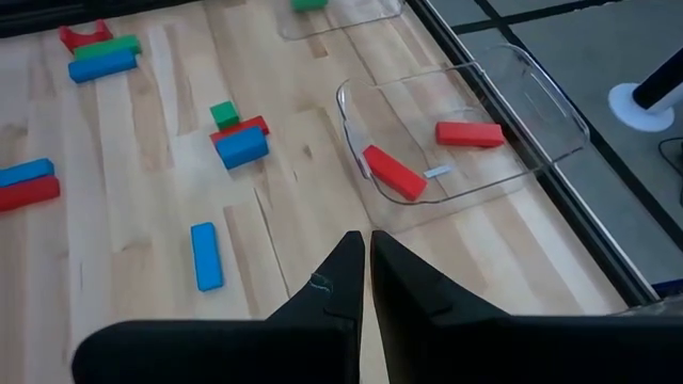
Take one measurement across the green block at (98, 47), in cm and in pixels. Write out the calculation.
Actual size ≈ 9.2 cm
Edge pixels: (75, 50), (139, 44)
Size in pixels = √((139 − 75)² + (50 − 44)²) = 64 px
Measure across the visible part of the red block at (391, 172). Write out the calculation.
Actual size ≈ 8.9 cm
Edge pixels: (364, 152), (420, 193)
Size in pixels = √((420 − 364)² + (193 − 152)²) = 69 px
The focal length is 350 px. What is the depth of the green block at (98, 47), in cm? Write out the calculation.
Depth = focal length × actual size ÷ size in pixels = 350 × 9.2 ÷ 64 = 50.3 cm
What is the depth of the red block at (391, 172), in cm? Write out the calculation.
Depth = focal length × actual size ÷ size in pixels = 350 × 8.9 ÷ 69 = 45.1 cm
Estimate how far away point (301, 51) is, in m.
0.559
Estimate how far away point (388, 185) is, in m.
0.446
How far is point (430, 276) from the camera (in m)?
0.074
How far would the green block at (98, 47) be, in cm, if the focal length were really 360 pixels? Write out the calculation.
Depth = focal length × actual size ÷ size in pixels = 360 × 9.2 ÷ 64 = 51.7 cm
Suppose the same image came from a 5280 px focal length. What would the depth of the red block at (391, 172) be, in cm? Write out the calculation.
Depth = focal length × actual size ÷ size in pixels = 5280 × 8.9 ÷ 69 = 681.0 cm
